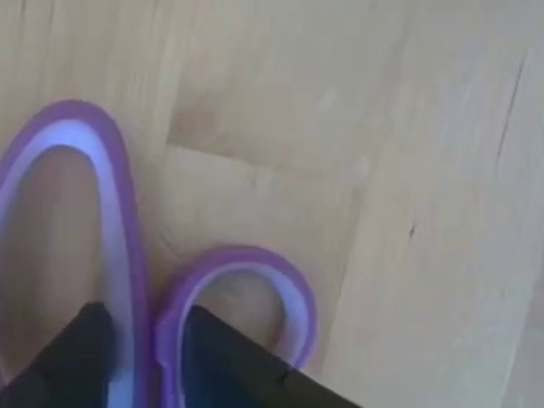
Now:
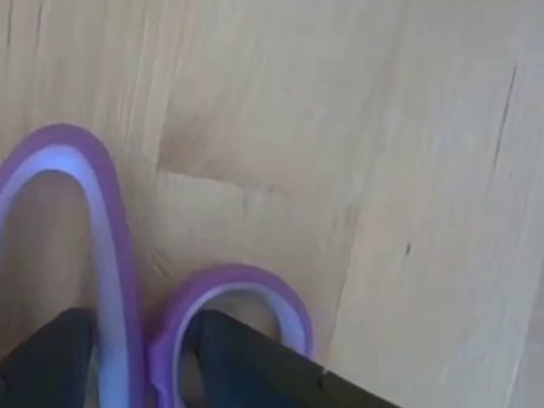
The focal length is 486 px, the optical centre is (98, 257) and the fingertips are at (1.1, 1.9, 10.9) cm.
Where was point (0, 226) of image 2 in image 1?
[12, 198]
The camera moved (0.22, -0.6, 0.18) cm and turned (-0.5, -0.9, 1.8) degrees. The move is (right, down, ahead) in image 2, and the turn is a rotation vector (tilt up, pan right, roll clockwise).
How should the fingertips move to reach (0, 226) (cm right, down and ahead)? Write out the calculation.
Same point in image 1: (12, 198)
Lens distortion: small
Corrected for the turn = (12, 198) rotated by (0.5, 0.9, -1.8) degrees = (18, 196)
Disparity in y = 196 - 226 = -30 px
Pixels from centre = 196 - 257 = -61 px
Depth = (focal length · move down - pixels from centre · move ahead) / disparity = (486 · (-0.6) - (-61) · 0.18) / (-30) = (-291.6 - (-10.98)) / (-30) = -280.62 / (-30) = 9.4 cm
Right of the camera = (x - centre x) · depth / focal length = (0 - 98) · 9.4 / 486 = -1.9 cm
Down from the camera = (y - centre y) · depth / focal length = (226 - 257) · 9.4 / 486 = -0.6 cm
Offset = (right, down, depth) - fingertips = (-1.9, -0.6, 9.4) - (1.1, 1.9, 10.9) = (-3.0, -2.5, -1.5) cm
Between the fingers? no
